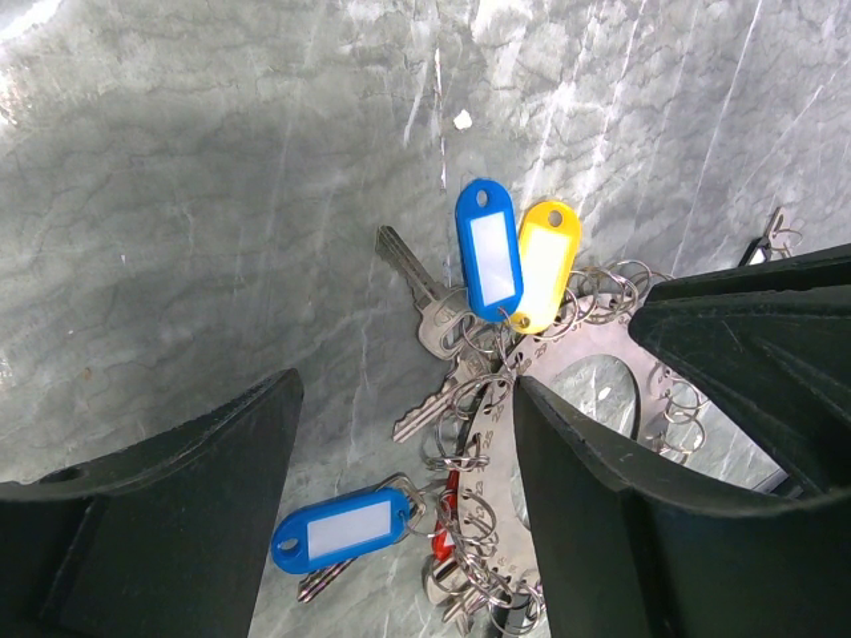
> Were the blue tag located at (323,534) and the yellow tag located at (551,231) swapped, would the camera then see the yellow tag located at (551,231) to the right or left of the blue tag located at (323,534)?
left
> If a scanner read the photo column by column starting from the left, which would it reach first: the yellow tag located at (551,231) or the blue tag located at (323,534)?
the blue tag
